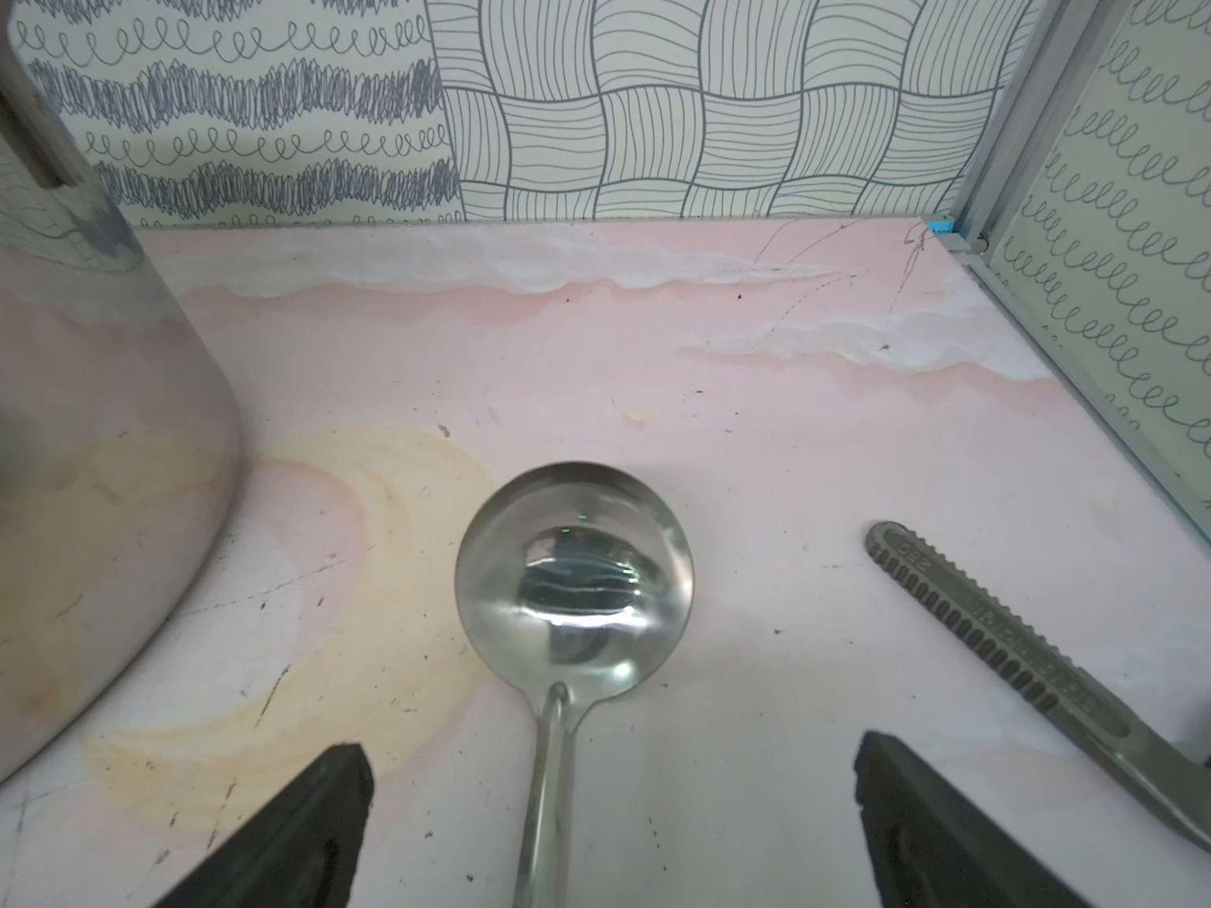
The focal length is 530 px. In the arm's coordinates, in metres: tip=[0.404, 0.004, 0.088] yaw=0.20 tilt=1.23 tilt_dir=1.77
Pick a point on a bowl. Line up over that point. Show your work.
Bowl: pixel (576, 580)
Going straight down, the gripper lands at: (603, 852)
Error right in the picture ~ -0.009 m
Error up in the picture ~ 0.061 m
Picture right, in the arm's axes = (cos(yaw), sin(yaw)) = (cos(0.20), sin(0.20)) = (0.980, 0.199)
Picture up, in the arm's axes = (-sin(yaw), cos(yaw)) = (-0.199, 0.980)
Move = error right * picture right + error up * picture up = -0.009 * (0.980, 0.199) + 0.061 * (-0.199, 0.980) = (-0.021, 0.058) m
Target = tip + move = (0.404, 0.004) + (-0.021, 0.058) = (0.383, 0.062) m
Distance to move = sqrt((-0.021)**2 + 0.058**2) = 0.062 m
Lined up already (within 0.02 m)? 0.062 >= 0.02, so no
